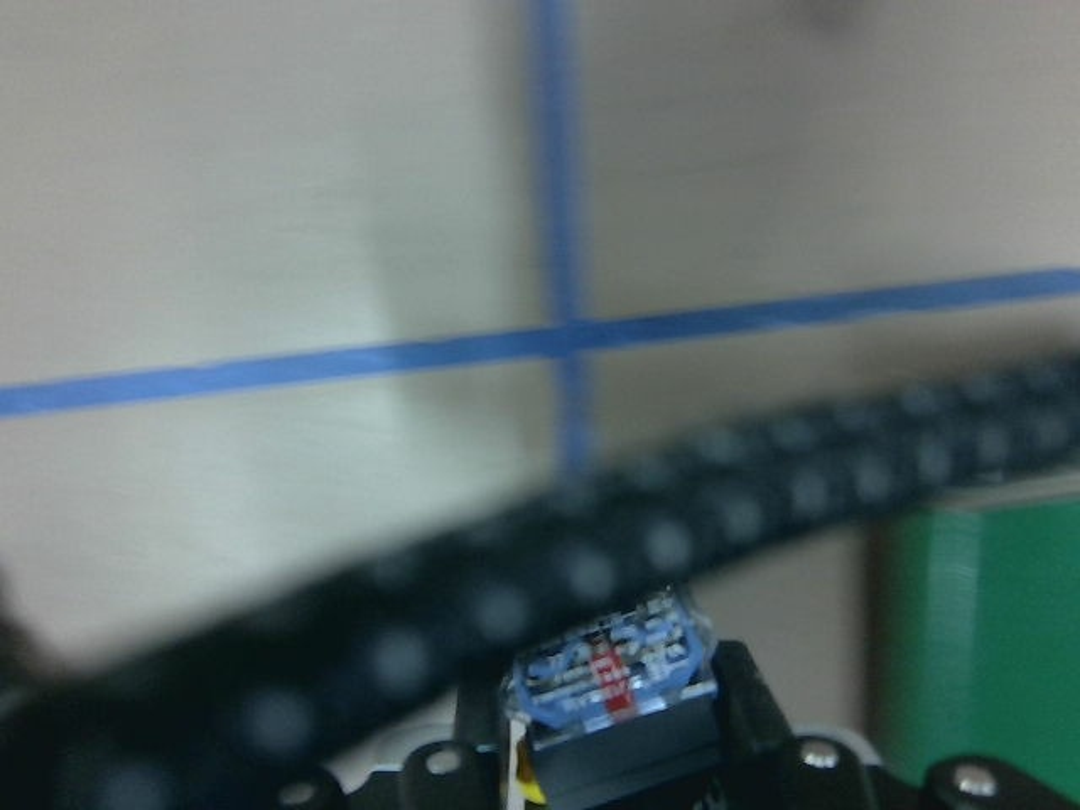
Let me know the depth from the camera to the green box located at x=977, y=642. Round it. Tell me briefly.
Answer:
Depth: 26 centimeters.
